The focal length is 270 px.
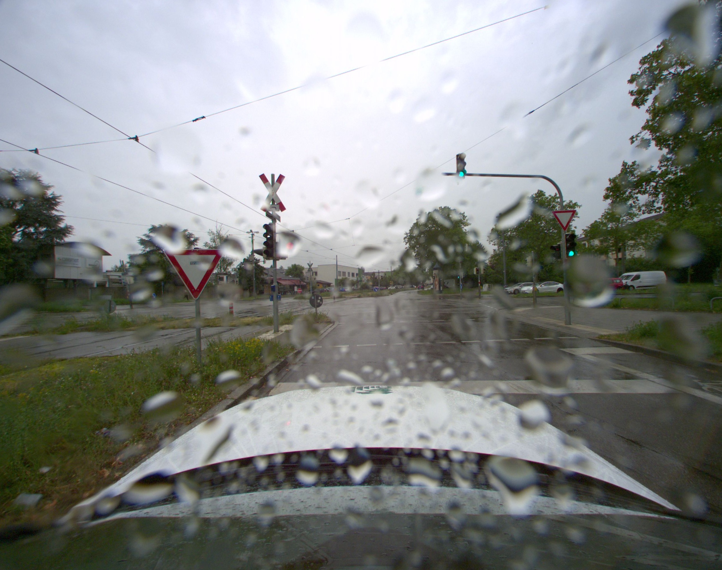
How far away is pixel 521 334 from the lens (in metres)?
7.91

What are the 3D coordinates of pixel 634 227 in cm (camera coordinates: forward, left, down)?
(3650, -3621, -750)

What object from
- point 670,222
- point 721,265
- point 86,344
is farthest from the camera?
point 670,222

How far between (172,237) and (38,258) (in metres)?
31.4

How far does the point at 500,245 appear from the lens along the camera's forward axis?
1606 inches

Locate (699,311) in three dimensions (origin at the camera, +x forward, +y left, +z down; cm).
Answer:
(983, -1214, 103)

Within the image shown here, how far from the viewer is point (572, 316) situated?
10895 mm

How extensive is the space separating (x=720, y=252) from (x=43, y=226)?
108 metres

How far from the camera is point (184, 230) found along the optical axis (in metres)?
70.4

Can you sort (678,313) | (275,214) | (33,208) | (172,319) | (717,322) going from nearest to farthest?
(275,214) < (717,322) < (678,313) < (172,319) < (33,208)

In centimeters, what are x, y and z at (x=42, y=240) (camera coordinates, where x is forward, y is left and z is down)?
(3605, 4315, -571)

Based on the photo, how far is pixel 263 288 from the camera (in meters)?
67.2

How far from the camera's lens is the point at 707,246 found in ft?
147

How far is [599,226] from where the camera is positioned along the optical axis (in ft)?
127

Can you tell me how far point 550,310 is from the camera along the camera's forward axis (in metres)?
13.2

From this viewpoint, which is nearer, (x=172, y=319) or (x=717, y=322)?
(x=717, y=322)

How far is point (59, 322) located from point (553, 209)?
19.8m

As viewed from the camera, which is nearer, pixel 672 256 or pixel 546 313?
pixel 546 313

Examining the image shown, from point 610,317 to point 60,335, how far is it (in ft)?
65.0

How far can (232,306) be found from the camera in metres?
14.0

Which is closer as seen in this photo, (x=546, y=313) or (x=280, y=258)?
(x=280, y=258)

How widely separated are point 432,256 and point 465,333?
42.0 metres

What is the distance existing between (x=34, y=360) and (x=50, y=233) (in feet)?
160
